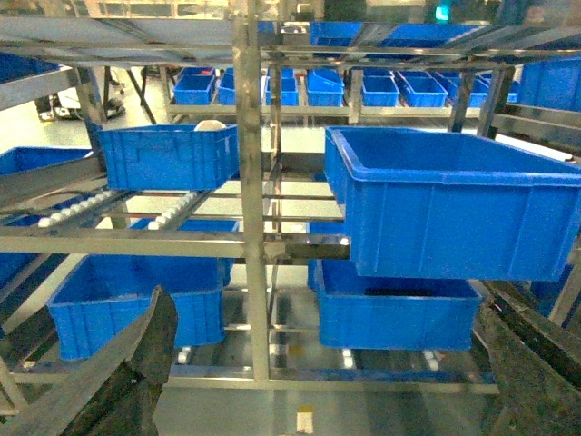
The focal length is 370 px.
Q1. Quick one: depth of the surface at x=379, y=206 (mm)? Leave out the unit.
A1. 523

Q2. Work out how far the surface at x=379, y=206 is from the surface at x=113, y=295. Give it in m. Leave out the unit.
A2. 1.050

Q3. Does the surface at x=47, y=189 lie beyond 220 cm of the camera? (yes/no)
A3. No.

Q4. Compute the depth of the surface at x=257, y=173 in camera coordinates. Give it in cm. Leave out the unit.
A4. 63.9

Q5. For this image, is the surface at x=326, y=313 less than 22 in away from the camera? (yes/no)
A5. No.

